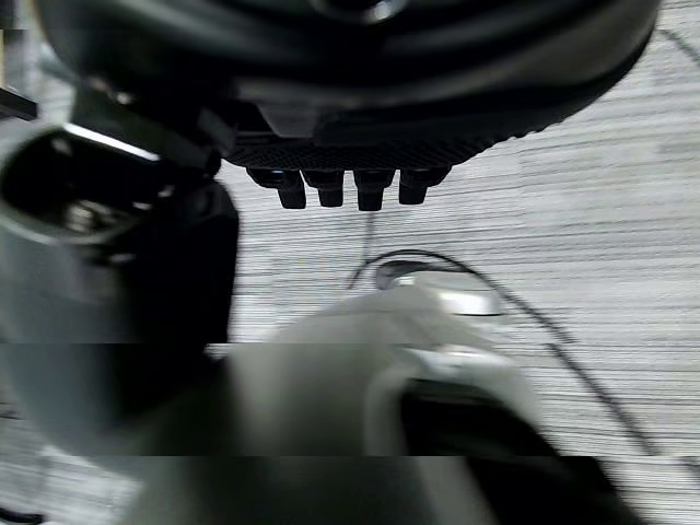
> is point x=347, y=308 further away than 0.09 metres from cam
yes
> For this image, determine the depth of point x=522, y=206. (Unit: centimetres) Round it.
60 centimetres
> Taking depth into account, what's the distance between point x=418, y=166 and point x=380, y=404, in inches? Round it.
2 inches
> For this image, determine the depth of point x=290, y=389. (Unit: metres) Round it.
0.07 metres
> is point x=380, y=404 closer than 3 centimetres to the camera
no
